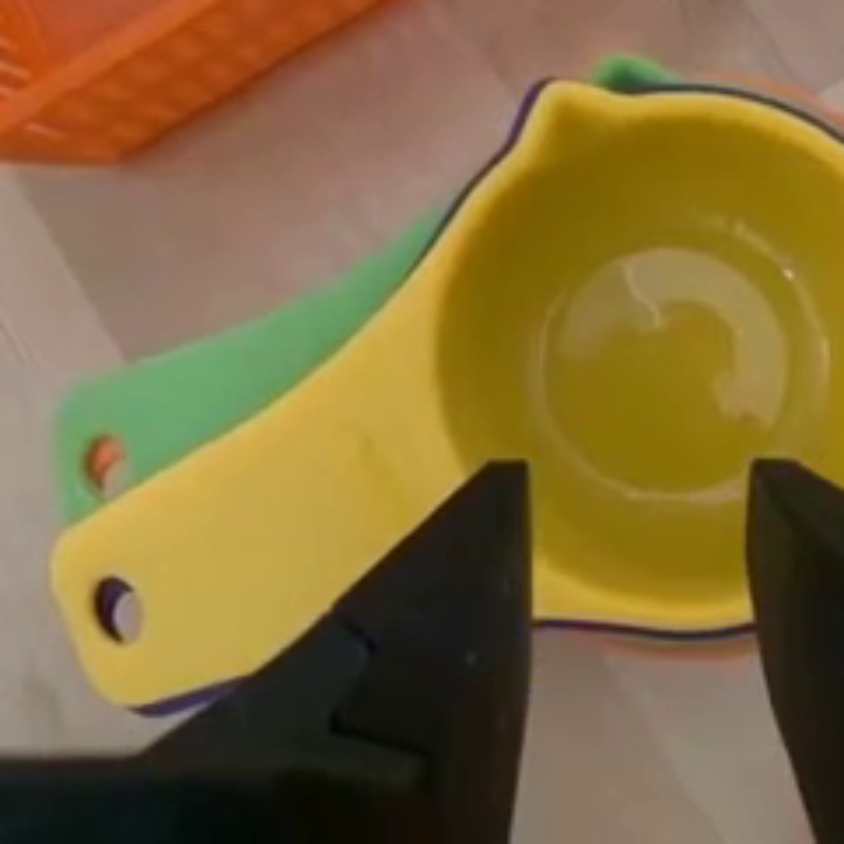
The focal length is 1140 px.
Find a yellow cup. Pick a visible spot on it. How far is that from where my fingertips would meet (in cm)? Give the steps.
Where the fingertips would meet: at (656, 518), depth ≈ 10.9 cm
Yellow cup: at (688, 362), depth ≈ 18.8 cm
Ahead = object depth − fingertip depth = 18.8 − 10.9 = 7.9 cm
Right of the fingertips ≈ 1.3 cm
Down from the fingertips ≈ -1.2 cm
Straight-line distance = √(ahead² + right² + down²) = √(7.9² + 1.3² + (-1.2)²) = 8.1 cm
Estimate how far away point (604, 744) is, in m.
0.21
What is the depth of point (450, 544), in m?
0.08
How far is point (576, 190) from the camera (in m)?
0.17
